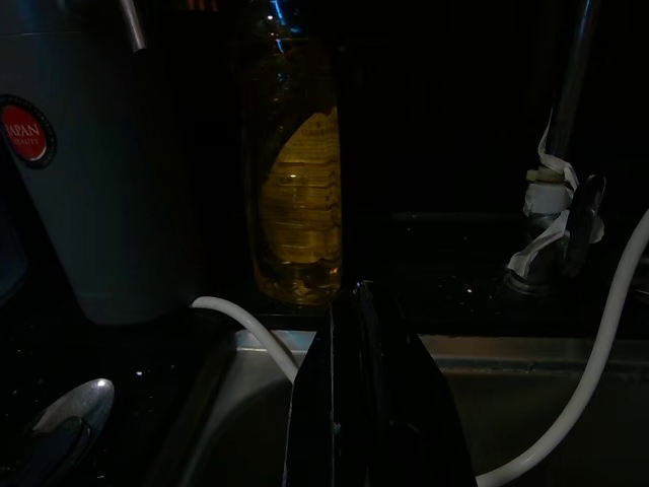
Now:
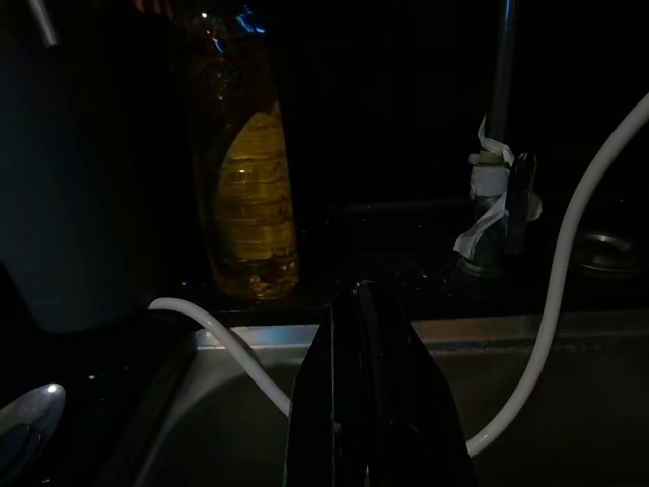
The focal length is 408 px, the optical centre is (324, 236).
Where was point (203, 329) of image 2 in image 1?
[244, 330]
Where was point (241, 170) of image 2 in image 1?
[292, 175]
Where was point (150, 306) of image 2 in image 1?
[193, 304]
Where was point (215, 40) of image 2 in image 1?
[278, 41]
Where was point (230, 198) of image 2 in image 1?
[278, 200]
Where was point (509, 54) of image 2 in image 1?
[582, 68]
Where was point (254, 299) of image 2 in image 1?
[295, 304]
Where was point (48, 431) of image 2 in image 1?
[99, 426]
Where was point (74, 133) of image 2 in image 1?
[134, 130]
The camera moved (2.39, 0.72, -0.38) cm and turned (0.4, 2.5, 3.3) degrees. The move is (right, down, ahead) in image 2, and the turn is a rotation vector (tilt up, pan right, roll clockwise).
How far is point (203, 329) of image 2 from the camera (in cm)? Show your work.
In image 1: (244, 330)
Lens distortion: small
Without the rotation = (244, 330) rotated by (-0.4, -2.5, -3.3) degrees = (231, 339)
Disparity in x = 231 - 203 = 28 px
Pixels from centre = 231 - 324 = -93 px
Depth = (focal length * move right - pixels from centre * move ahead) / disparity = (408 * 2.39 - (-93) * (-0.38)) / 28 = (975.12 - 35.34) / 28 = 939.78 / 28 = 33.6 cm
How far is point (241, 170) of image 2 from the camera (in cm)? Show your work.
In image 1: (292, 175)
Lens distortion: small
Without the rotation = (292, 175) rotated by (-0.4, -2.5, -3.3) degrees = (271, 180)
Disparity in x = 271 - 241 = 30 px
Pixels from centre = 271 - 324 = -53 px
Depth = (focal length * move right - pixels from centre * move ahead) / disparity = (408 * 2.39 - (-53) * (-0.38)) / 30 = (975.12 - 20.14) / 30 = 954.98 / 30 = 31.8 cm
